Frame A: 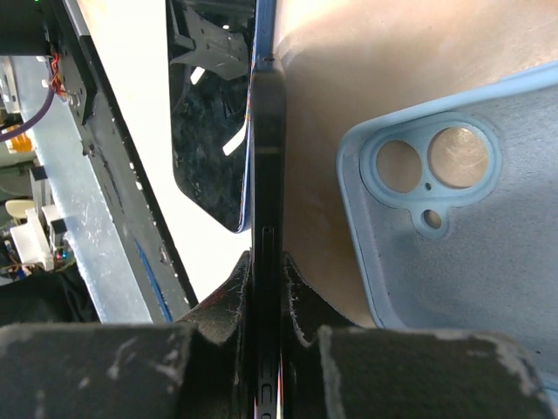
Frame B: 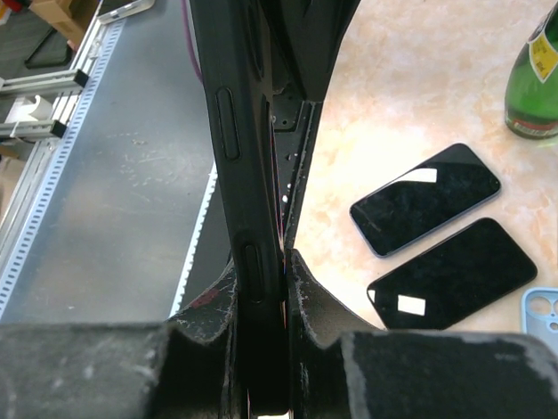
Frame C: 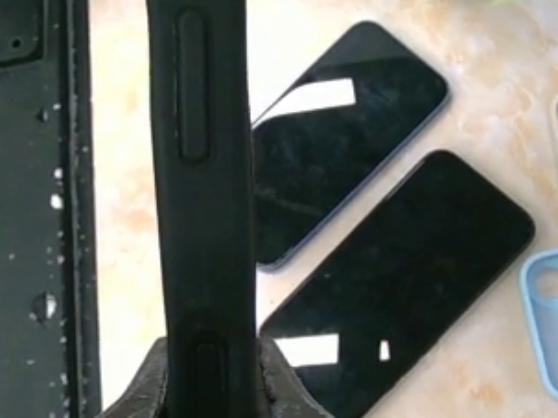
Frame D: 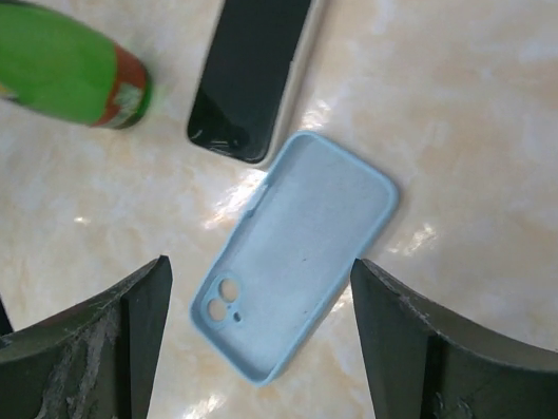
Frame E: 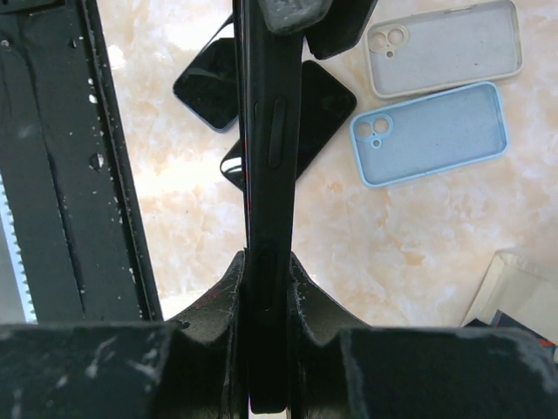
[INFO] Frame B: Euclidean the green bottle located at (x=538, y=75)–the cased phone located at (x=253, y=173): 31.0 cm
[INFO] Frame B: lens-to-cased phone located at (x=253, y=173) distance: 8.9 cm
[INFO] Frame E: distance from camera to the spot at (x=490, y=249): 35.6 cm
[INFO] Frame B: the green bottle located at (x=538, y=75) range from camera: 28.3 cm
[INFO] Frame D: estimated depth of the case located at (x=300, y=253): 25.8 cm
